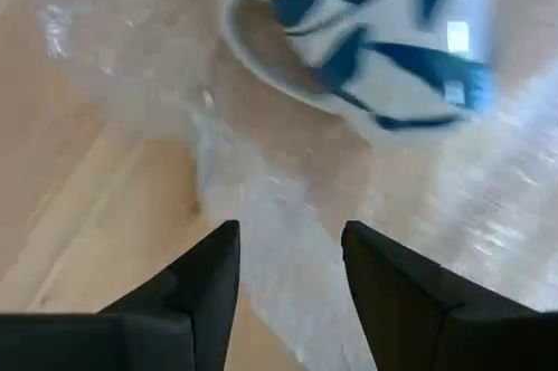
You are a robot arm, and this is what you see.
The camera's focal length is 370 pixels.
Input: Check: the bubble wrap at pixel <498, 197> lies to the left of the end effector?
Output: no
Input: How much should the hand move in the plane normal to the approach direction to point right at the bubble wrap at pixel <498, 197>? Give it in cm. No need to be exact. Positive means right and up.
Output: [14, -4]
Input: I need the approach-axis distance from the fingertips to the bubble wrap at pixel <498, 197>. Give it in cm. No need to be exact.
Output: 12
